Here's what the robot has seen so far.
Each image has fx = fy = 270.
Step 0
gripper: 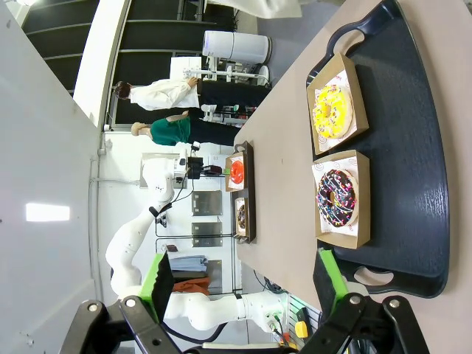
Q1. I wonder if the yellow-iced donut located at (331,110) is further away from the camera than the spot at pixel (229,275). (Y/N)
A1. N

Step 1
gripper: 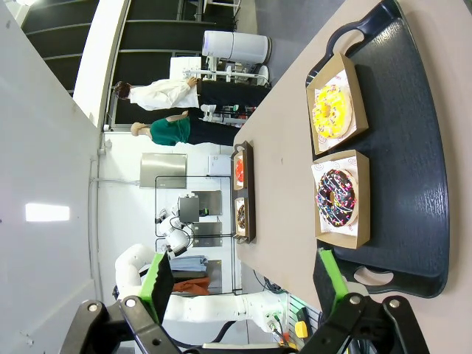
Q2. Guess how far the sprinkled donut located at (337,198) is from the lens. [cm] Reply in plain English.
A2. It's roughly 40.1 centimeters from the lens.

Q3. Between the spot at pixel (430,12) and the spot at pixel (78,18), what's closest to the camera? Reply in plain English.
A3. Going with the spot at pixel (430,12).

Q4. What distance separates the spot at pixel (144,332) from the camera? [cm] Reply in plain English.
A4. About 7.4 centimeters.

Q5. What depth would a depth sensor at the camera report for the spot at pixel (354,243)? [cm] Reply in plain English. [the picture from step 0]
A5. Roughly 36.1 centimeters from the viewpoint.

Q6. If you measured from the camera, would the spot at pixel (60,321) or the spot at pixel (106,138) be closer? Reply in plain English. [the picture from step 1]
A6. It's the spot at pixel (60,321).

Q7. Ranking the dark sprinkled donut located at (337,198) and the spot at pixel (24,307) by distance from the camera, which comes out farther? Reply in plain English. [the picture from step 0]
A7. My answer is the spot at pixel (24,307).

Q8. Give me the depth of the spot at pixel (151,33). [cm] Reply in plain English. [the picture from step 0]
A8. About 465.5 centimeters.

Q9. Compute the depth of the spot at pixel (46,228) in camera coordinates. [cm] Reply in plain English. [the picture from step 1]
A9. About 235.0 centimeters.

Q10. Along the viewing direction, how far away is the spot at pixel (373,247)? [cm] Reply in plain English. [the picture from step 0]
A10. Somewhere near 35.9 centimeters.

